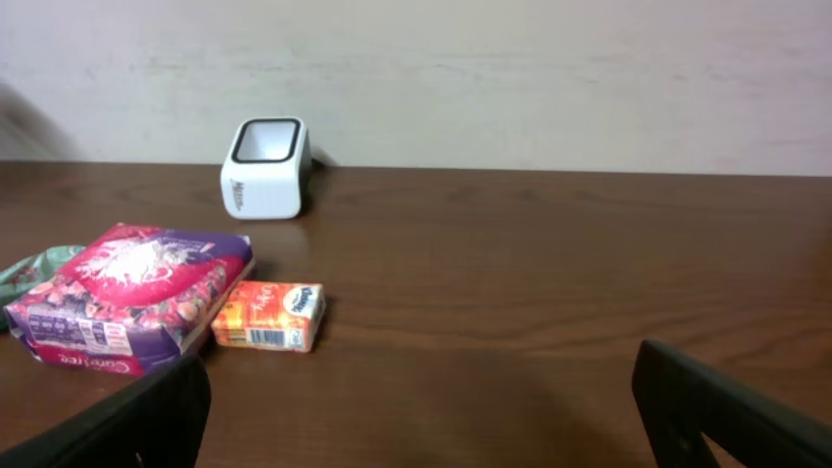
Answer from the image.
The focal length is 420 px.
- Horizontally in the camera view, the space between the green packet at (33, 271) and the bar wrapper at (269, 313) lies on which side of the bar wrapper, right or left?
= left
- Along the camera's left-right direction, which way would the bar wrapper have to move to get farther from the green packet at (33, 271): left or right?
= right
